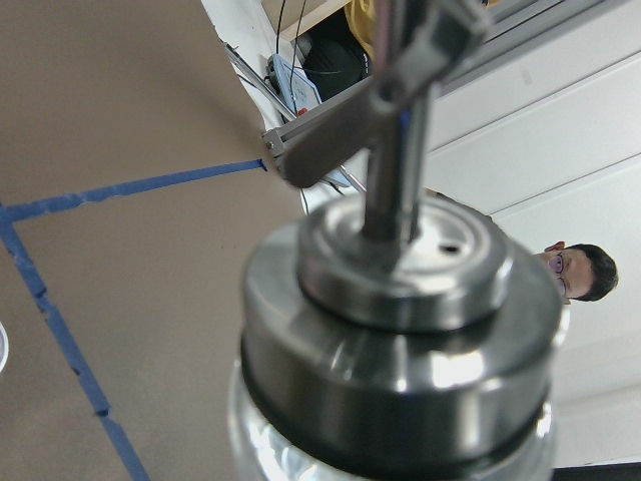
Between point column 332, row 67 and point column 398, row 100, the greater distance from the camera belongs to point column 332, row 67.
The estimated depth of point column 388, row 278 from the camera is 14.0 cm.
Measured from the camera, point column 391, row 457 is 13.1 cm away.
The segment joining point column 300, row 417 and point column 332, row 67 has a length of 144.2 cm.
Point column 388, row 278 lies at a distance from point column 398, row 100 of about 5.2 cm.
Seen from the camera, point column 300, row 417 lies at a depth of 13.9 cm.
